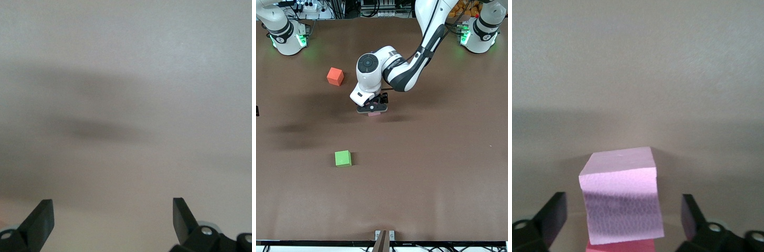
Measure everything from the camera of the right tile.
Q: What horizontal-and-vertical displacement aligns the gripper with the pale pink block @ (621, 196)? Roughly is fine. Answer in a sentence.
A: In the plane normal to the approach direction, the tool must move to align with the pale pink block @ (621, 196) by 0 millimetres left and 17 millimetres up.
